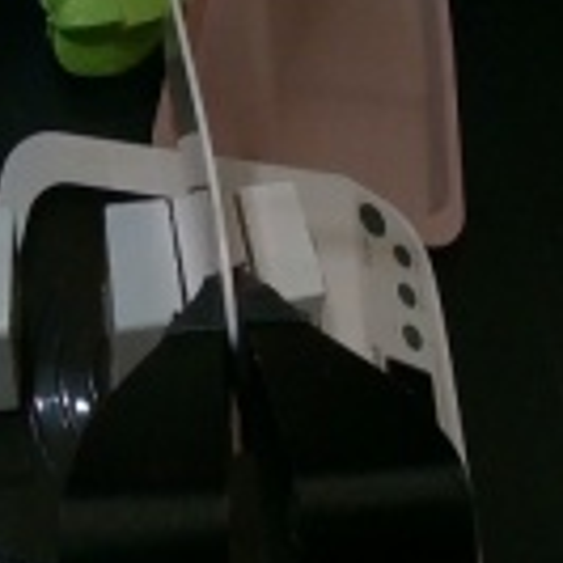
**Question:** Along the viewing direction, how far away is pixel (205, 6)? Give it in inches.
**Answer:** 14.4 inches

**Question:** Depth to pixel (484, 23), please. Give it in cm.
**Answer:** 40.7 centimeters

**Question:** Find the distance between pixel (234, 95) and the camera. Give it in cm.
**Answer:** 33.9 centimeters

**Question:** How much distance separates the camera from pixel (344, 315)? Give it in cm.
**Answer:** 25.1 centimeters

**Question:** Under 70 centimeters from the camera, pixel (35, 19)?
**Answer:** yes

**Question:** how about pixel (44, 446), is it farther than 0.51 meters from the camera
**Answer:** no

